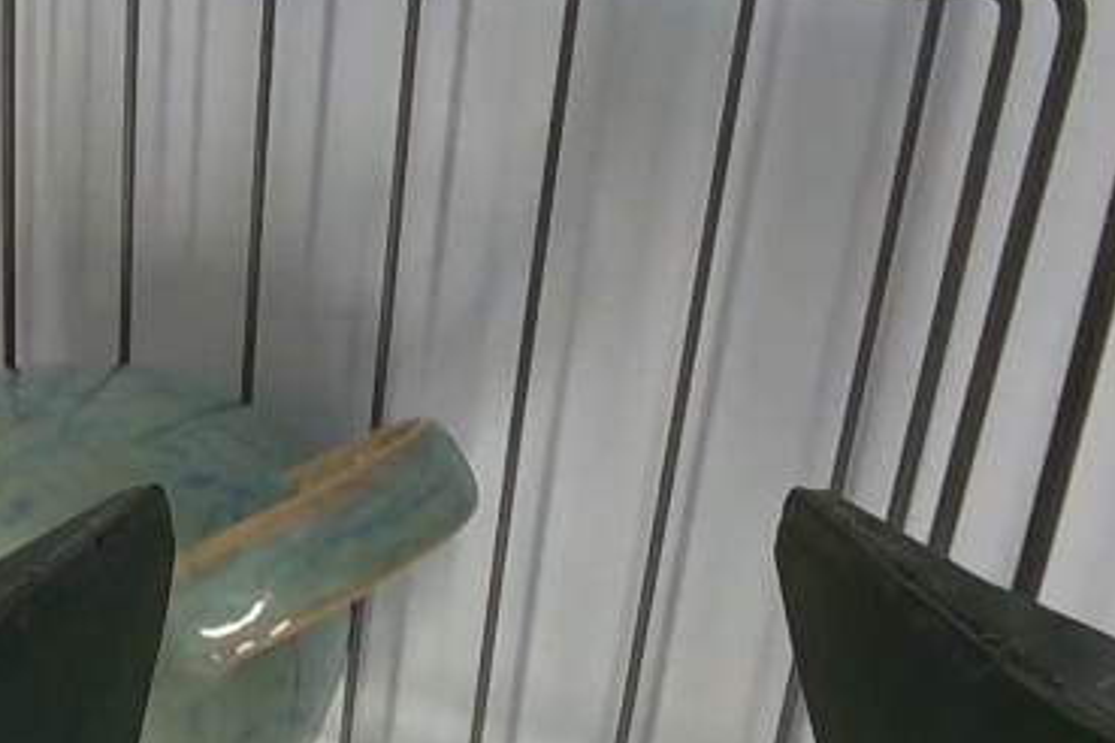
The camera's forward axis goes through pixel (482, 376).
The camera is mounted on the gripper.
Relative to the camera, what is the 3D location of the small handle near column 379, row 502? Give three values in millimetres along the axes x right, y up, z backward. Answer: [-16, -20, -184]
